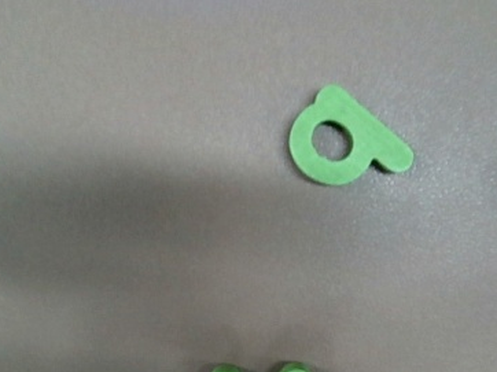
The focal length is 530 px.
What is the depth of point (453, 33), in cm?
15.1
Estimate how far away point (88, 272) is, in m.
0.151
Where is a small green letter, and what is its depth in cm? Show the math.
Location: (372, 140)
Edges: (318, 182), (374, 118)
Size in the image = √((374 - 318)² + (182 - 118)²) = 85 px
Actual size ≈ 2.3 cm
Distance from the camera = focal length · actual size / size in the image = 530 · 2.3 / 85 = 14.3 cm
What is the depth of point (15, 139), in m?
0.147
